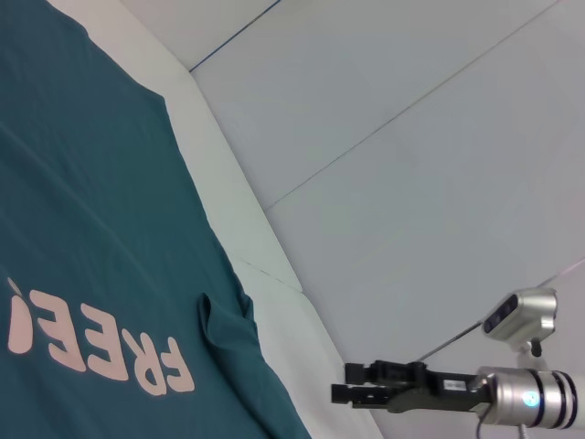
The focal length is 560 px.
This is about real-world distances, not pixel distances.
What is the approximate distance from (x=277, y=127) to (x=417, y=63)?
11.26 inches

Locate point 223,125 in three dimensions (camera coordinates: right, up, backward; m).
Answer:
(-0.130, 0.202, -1.151)

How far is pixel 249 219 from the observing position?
3.009ft

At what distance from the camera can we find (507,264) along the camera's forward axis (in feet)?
2.819

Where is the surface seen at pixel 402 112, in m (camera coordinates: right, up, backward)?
(0.207, 0.199, -0.997)

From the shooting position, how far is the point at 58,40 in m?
0.614

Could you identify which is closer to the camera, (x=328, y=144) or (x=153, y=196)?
(x=153, y=196)

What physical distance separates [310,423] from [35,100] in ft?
1.397

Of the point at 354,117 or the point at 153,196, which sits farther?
the point at 354,117

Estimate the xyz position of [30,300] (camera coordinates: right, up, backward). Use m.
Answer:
(-0.148, -0.045, -0.326)

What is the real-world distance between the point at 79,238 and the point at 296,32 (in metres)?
0.841

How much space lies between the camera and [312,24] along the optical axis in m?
1.123

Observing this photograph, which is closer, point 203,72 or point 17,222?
point 17,222

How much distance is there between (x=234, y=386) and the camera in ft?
1.626

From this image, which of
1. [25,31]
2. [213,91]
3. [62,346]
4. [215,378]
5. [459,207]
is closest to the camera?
[62,346]

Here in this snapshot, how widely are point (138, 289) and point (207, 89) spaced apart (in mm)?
825

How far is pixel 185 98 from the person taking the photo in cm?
102.6

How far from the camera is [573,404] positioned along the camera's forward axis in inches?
21.02

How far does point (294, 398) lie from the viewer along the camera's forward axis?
2.025 feet

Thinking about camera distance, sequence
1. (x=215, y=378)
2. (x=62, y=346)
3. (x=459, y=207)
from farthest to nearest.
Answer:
(x=459, y=207) > (x=215, y=378) > (x=62, y=346)

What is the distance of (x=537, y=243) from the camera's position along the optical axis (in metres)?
0.849

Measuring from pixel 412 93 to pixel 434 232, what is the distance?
26.0cm

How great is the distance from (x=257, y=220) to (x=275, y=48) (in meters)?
0.397
